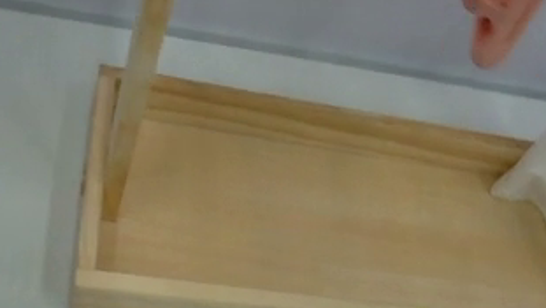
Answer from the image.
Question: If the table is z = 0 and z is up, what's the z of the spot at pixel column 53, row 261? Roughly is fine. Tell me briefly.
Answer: It's 0 inches up.

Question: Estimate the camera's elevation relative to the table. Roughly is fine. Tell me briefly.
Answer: It's 20 inches up.

